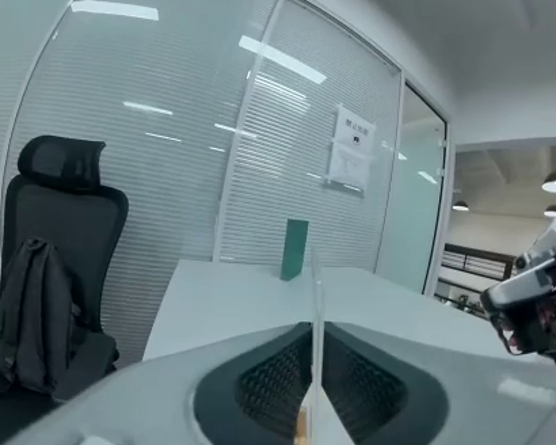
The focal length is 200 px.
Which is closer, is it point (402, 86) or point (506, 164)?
point (402, 86)

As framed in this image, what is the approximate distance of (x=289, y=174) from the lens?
104.4 cm

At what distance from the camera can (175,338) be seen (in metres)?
0.368

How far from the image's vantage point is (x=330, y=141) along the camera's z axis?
43.54 inches

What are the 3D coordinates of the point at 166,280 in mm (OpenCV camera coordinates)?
(-514, 258, 891)

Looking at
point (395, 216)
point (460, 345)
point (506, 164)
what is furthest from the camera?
point (506, 164)

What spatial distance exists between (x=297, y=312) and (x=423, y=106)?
2.076 m

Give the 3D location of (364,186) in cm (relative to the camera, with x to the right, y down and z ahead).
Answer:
(54.8, -23.5, 122.3)

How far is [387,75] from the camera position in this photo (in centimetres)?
121.4

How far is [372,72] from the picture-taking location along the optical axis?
45.87 inches

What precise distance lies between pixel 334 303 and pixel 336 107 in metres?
1.081

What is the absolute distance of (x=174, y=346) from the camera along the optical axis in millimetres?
343

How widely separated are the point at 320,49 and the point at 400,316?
1.465 meters

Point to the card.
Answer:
(316,326)

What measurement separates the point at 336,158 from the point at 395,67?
1.040 m

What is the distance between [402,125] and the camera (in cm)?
130.7

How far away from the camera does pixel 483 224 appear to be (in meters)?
3.587

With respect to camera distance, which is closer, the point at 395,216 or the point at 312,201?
the point at 312,201
